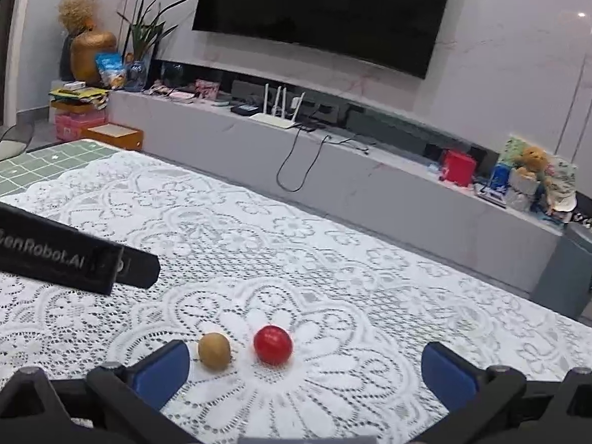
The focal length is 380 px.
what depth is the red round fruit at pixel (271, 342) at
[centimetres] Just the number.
28.9

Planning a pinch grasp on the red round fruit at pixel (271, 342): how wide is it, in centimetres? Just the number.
3.0

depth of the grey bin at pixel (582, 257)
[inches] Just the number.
44.5

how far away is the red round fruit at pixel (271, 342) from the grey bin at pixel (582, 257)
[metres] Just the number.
1.349

